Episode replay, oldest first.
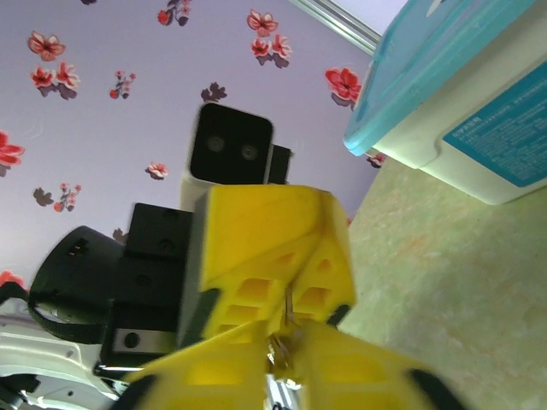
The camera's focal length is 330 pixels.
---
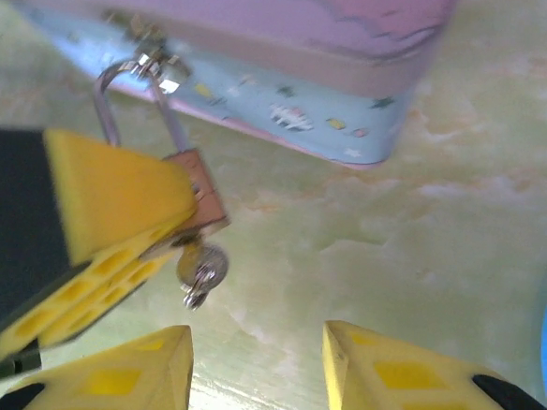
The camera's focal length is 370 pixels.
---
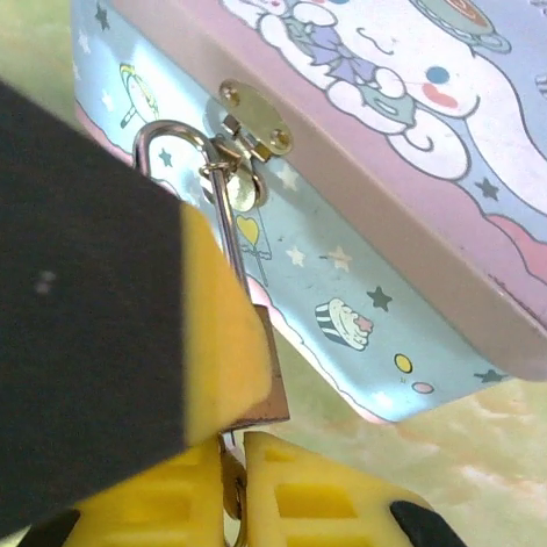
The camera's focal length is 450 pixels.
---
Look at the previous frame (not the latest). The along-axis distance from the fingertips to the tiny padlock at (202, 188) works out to 3 cm.
